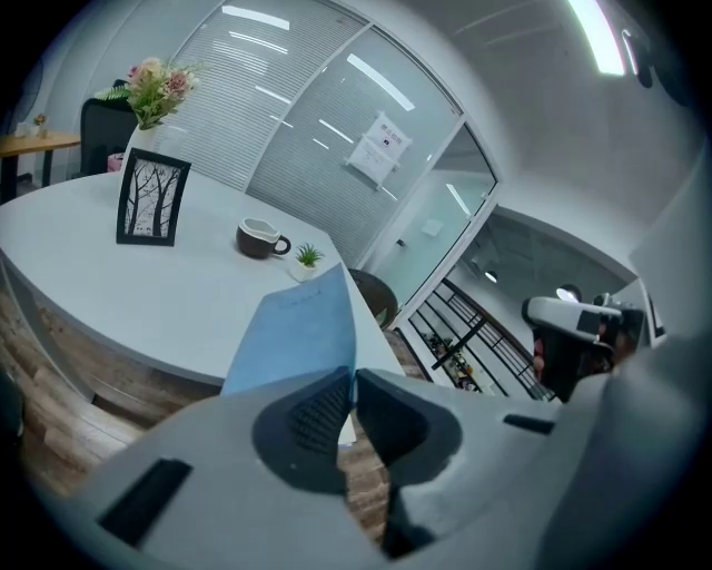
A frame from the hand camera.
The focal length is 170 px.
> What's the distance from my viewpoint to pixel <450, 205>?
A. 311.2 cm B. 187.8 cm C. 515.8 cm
B. 187.8 cm
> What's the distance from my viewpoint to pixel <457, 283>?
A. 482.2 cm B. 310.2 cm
A. 482.2 cm
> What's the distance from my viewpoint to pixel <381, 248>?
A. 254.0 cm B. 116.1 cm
A. 254.0 cm
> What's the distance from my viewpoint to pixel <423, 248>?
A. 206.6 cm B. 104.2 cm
A. 206.6 cm
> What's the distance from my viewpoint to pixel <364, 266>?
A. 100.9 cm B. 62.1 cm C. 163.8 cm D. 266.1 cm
D. 266.1 cm
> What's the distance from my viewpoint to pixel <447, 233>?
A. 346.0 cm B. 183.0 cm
B. 183.0 cm
